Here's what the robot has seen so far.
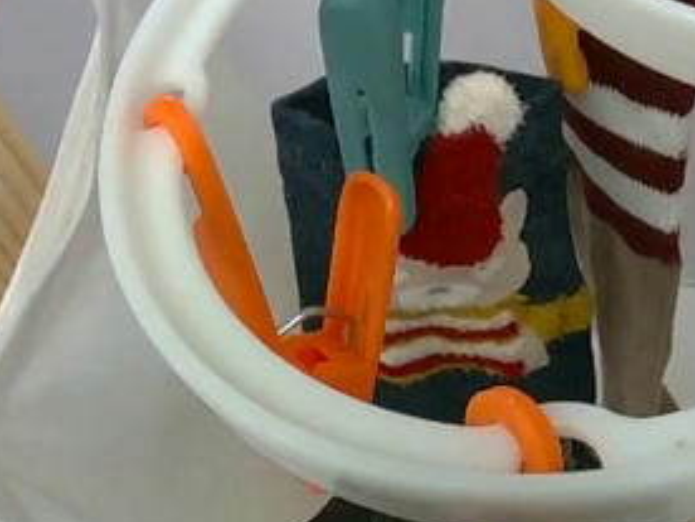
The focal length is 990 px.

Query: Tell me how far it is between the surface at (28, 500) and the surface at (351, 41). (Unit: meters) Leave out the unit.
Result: 0.147
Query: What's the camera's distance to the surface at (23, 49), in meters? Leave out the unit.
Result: 0.716
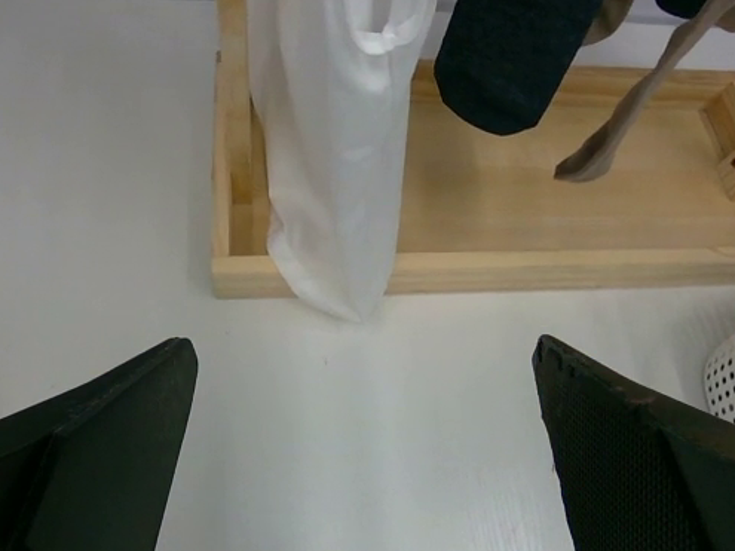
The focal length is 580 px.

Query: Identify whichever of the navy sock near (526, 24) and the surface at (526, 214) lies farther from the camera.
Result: surface at (526, 214)
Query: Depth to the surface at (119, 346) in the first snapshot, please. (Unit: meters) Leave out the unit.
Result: 0.296
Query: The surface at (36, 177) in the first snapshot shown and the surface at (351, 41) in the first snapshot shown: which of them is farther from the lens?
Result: surface at (36, 177) in the first snapshot shown
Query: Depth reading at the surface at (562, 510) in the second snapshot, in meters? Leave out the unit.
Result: 0.457
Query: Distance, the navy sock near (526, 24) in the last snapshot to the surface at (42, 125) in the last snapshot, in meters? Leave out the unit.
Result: 0.453
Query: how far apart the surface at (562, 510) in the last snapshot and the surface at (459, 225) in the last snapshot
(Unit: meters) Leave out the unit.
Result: 0.262
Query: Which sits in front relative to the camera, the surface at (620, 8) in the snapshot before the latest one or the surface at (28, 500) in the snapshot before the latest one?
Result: surface at (620, 8) in the snapshot before the latest one
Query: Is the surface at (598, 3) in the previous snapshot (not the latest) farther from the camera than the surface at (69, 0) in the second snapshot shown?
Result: No.
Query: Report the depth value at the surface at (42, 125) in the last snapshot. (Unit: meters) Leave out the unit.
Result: 0.540
